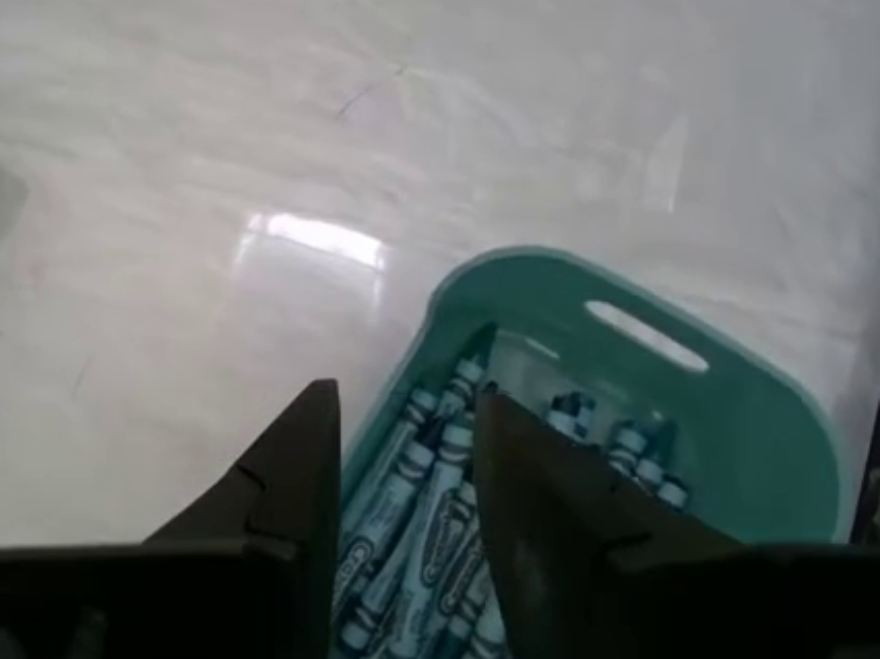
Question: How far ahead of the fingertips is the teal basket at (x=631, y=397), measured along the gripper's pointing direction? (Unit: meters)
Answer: 0.082 meters

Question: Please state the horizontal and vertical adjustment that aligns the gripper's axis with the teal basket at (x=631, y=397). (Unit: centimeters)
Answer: Right by 7.4 centimeters; down by 4.0 centimeters

